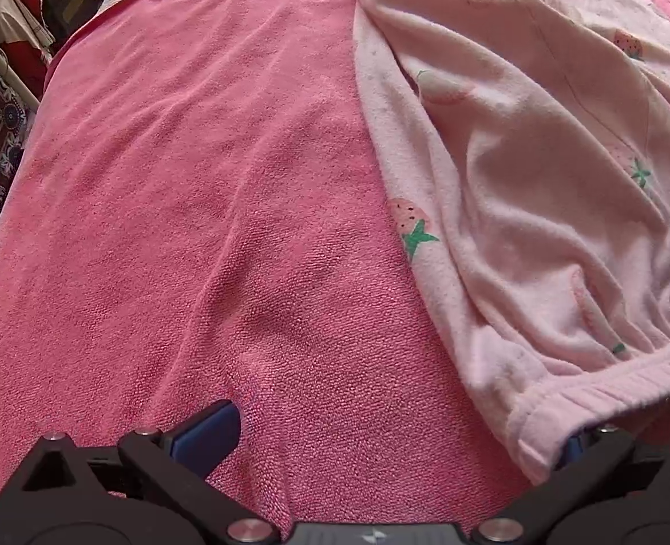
Is pixel [185, 493] at less than 0.1m from the camera? Write 1 for yes and 0 for no.
1
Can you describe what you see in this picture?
A pale pink garment with a strawberry print lies on a darker pink, fluffy fabric, with my gripper's two fingers at the bottom of the view and one of them at the garment's gathered end.
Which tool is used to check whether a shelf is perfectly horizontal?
A spirit level
Between the pink towel at pixel [175, 189] and the pale pink strawberry-print trousers at pixel [518, 161], which is nearer the lens?
the pale pink strawberry-print trousers
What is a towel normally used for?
It is used for drying things, such as your body or hands.
